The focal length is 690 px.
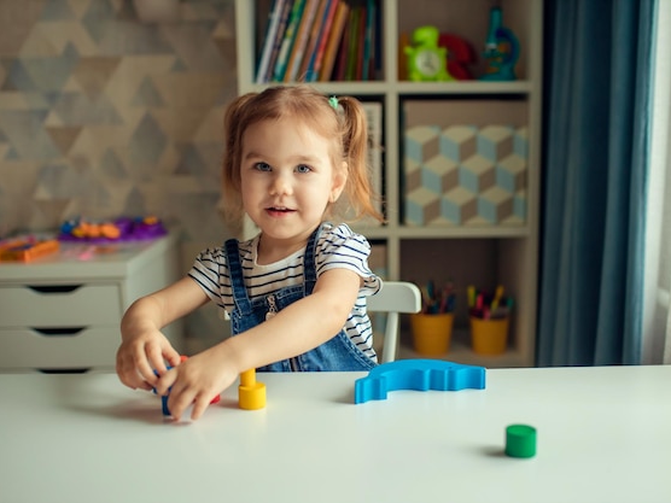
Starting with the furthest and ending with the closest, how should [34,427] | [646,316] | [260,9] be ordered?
[260,9] → [646,316] → [34,427]

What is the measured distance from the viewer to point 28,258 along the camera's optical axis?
1.71 meters

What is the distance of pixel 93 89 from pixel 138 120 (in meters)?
0.16

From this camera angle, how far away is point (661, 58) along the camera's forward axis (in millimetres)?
1300

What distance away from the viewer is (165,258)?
2.06 metres

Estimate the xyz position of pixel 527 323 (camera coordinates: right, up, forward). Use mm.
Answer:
(542, -204, 1941)

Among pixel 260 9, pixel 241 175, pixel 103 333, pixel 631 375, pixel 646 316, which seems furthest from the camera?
pixel 260 9

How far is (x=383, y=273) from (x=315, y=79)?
57 centimetres

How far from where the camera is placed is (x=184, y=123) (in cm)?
218

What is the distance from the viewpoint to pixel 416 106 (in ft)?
6.16

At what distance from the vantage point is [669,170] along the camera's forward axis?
131 centimetres

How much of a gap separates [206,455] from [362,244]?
1.51 ft

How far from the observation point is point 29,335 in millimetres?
1718

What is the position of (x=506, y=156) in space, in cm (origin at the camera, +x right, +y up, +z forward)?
(47, 26, 189)

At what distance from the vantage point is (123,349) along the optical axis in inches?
30.6

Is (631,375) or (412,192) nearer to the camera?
(631,375)

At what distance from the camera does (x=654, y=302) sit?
1.35 meters

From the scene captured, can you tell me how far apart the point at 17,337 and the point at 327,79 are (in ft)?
3.45

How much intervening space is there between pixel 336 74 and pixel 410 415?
1456mm

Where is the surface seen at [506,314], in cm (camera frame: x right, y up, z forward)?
(51, -19, 204)

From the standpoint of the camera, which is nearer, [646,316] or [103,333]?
[646,316]

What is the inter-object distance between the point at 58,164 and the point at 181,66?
504 millimetres

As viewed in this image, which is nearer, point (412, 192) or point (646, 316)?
point (646, 316)
